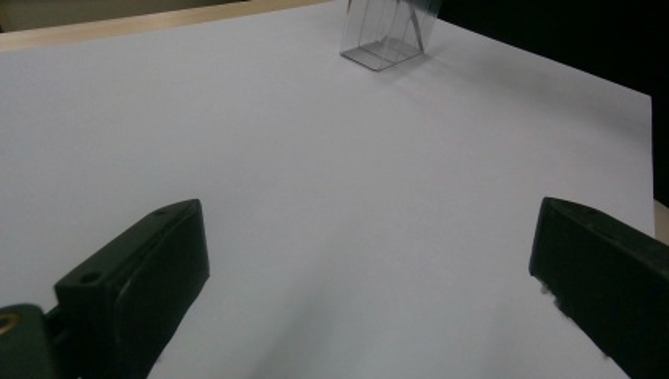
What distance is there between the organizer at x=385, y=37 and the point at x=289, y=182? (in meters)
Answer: approx. 0.230 m
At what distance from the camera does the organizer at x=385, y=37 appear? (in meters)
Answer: approx. 0.373 m
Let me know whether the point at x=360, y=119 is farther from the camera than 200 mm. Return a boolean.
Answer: true
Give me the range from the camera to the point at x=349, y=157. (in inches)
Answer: approx. 10.6 in
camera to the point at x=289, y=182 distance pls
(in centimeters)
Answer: approx. 23.5 cm
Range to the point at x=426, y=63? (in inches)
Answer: approx. 17.6 in
